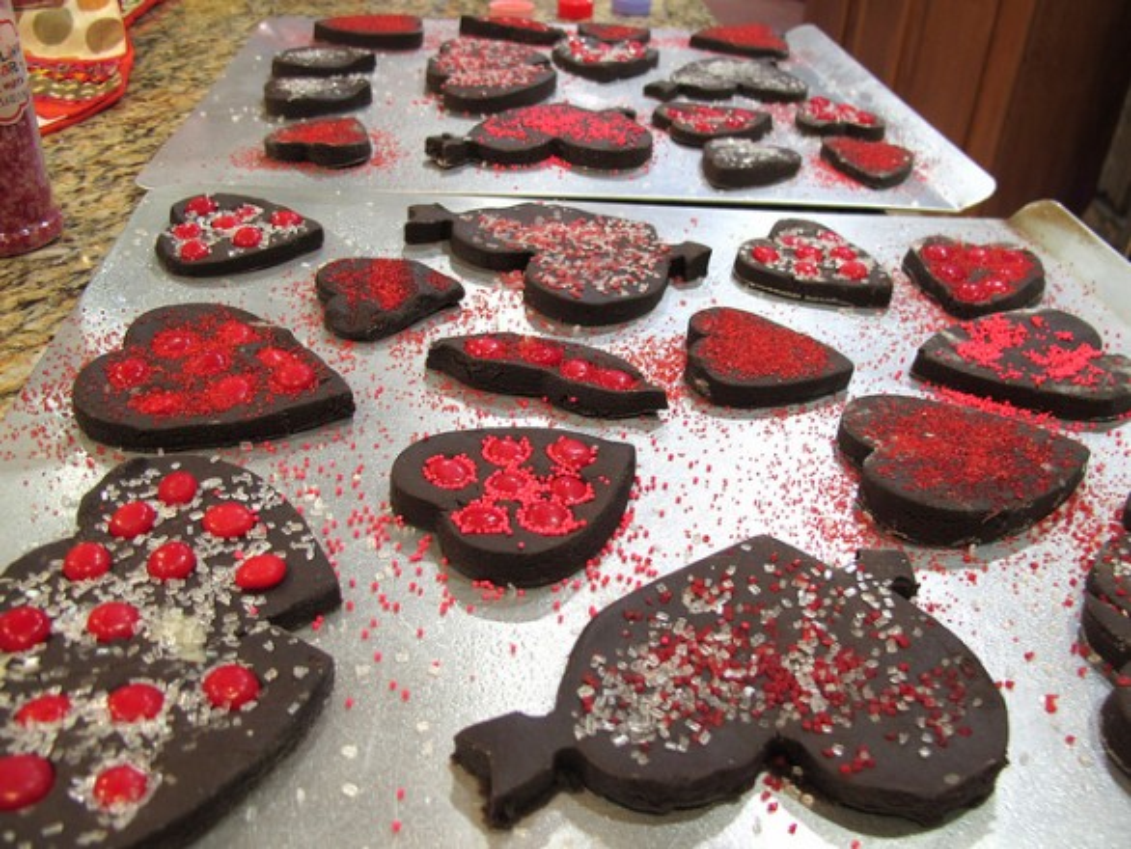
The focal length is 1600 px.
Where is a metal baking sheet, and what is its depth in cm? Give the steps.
Location: (659, 180)
Edges: (184, 128), (989, 180)
Apparent size = √((989 - 184)² + (180 - 128)²) = 807 px
Real size ≈ 32.5 cm
Depth = focal length × real size / apparent size = 1600 × 32.5 / 807 = 64.4 cm
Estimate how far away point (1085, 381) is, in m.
0.503
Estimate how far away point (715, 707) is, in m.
0.393
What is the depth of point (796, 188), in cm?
63.1
